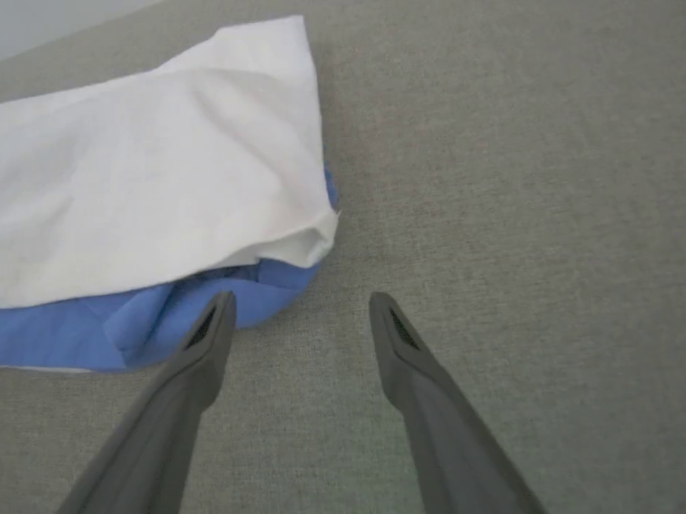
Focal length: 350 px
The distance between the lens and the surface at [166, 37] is 289 mm.
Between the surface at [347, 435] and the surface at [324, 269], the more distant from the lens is the surface at [324, 269].
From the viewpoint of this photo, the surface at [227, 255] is 139 mm away.
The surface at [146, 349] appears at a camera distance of 144 mm.
